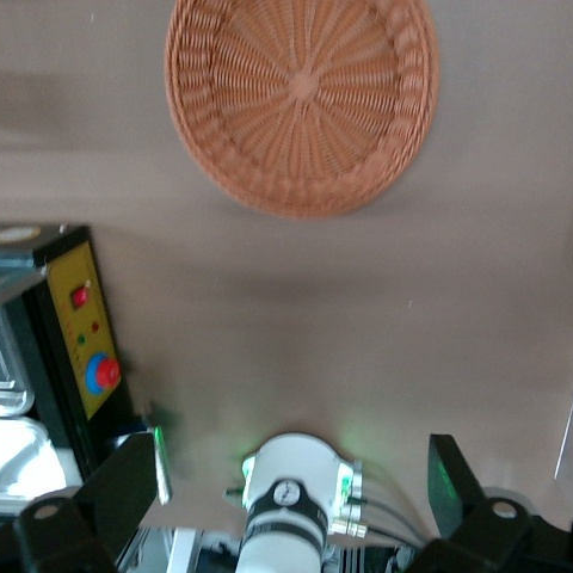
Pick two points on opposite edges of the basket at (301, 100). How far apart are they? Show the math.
Physical size ≈ 29.0 cm
Edges: (171, 109), (433, 109)
Size in the image = 433 − 171 = 262 px
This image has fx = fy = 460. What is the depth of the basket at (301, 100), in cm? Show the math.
Distance = focal length × physical size / size in the image = 460 × 29.0 / 262 = 50.9 cm
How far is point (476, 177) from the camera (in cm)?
57.0
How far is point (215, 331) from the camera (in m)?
0.695
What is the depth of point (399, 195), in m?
0.587
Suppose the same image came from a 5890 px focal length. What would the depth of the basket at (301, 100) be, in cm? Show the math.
Distance = focal length × physical size / size in the image = 5890 × 29.0 / 262 = 651.9 cm
